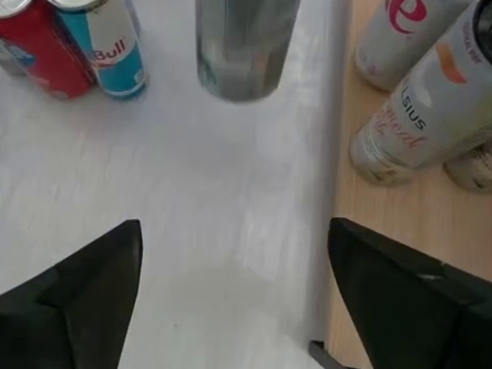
Input: Which is horizontally closer to the image's right edge, the red can seen at [18, 19] or the Diet Coke can seen at [421, 8]?
Output: the Diet Coke can
Input: Could the gripper sweep through the whole right half of the photo and hit the Diet Coke can seen at [421, 8]?
Output: yes
Input: Turn this photo upside down. Is the gripper then to the right or left of the red can seen at [18, 19]?
Output: left
